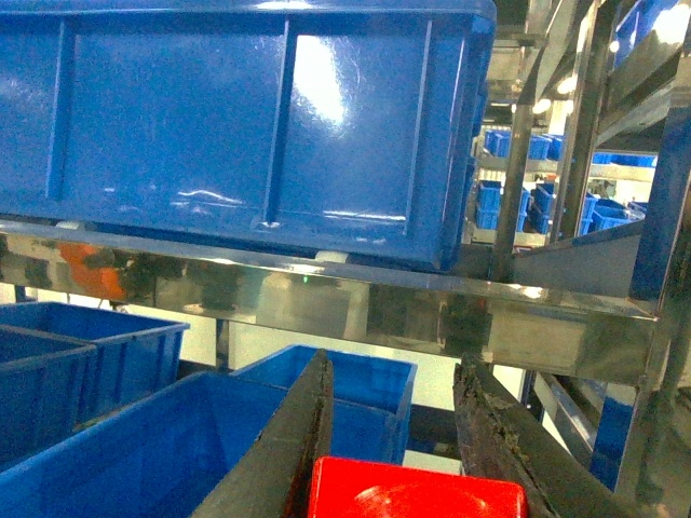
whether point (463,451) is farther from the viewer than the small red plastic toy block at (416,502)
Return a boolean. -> True
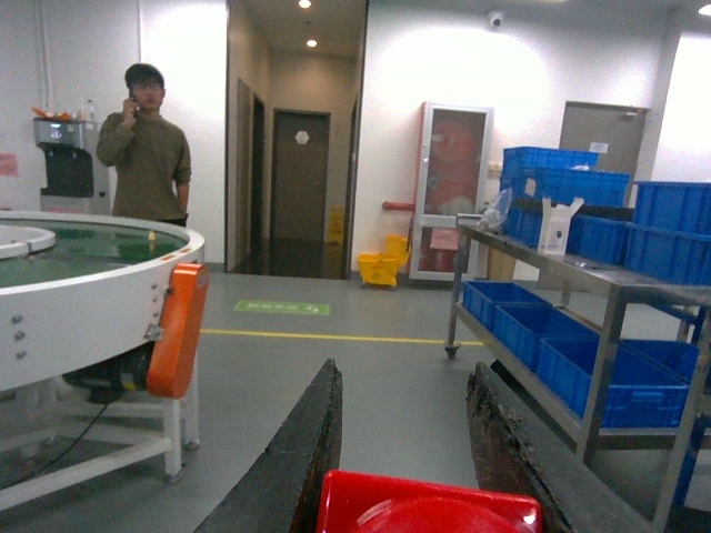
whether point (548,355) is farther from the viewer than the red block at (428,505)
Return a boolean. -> True
